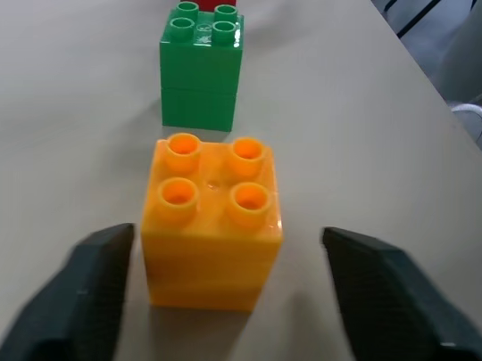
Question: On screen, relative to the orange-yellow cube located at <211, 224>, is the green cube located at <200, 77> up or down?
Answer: up

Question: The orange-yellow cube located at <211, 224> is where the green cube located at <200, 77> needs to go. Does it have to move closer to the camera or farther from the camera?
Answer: closer

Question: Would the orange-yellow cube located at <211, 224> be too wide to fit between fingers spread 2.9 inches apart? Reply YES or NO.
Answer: NO

